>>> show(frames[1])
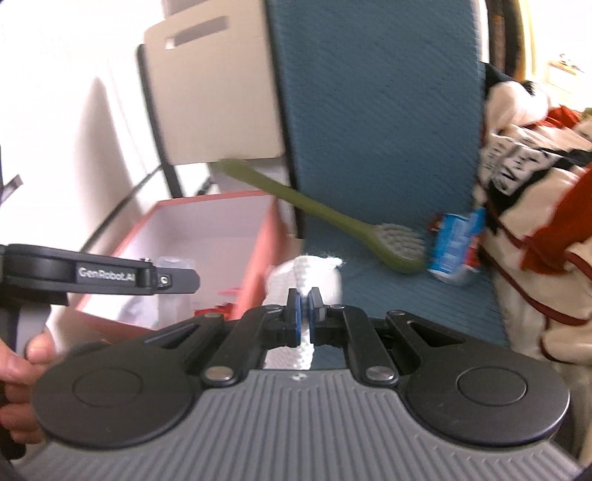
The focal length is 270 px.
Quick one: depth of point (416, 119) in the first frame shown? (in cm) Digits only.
40.8
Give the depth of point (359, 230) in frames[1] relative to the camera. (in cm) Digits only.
47.2
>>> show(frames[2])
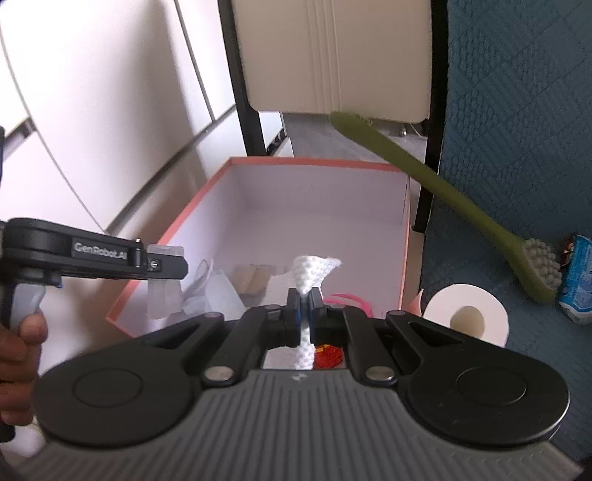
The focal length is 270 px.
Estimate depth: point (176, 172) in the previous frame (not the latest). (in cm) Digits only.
61.4
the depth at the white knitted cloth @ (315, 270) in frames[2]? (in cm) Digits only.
14.3
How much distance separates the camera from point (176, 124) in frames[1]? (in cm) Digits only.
52.4
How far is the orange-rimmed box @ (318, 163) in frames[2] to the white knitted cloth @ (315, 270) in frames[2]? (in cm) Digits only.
29.0
